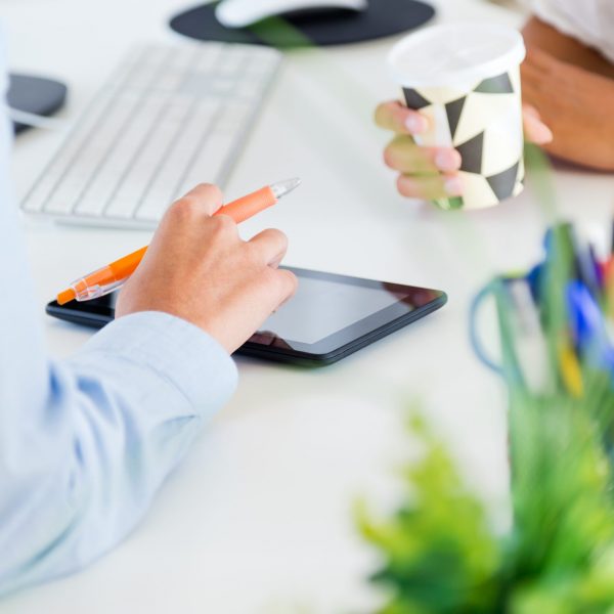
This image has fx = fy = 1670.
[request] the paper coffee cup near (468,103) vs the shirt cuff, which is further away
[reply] The paper coffee cup is further.
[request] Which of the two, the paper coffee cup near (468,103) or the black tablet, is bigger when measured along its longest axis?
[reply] The black tablet is bigger.
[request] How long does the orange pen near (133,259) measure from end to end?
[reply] Approximately 5.7 inches.
